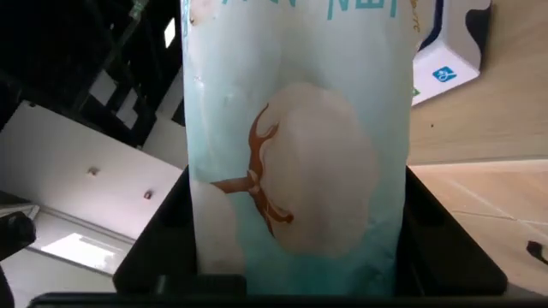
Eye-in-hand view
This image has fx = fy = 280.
Compared with point x=276, y=207, point x=418, y=153 is farther from the lens by 9.8 inches.
From where the picture was taken, point x=334, y=236 is about 3.0 inches away.
Point x=255, y=251 has a depth from the camera of 3.0 inches.
As the crow flies, point x=267, y=179 to point x=293, y=48 is 1.4 inches.
Measured from the camera, point x=293, y=48 is 2.9 inches away.
Looking through the camera, point x=262, y=137 is about 2.9 inches away.
The camera sees point x=267, y=179 at a depth of 3.0 inches.
The real-world distance between point x=334, y=236 and point x=418, y=153 is approximately 11.4 inches.
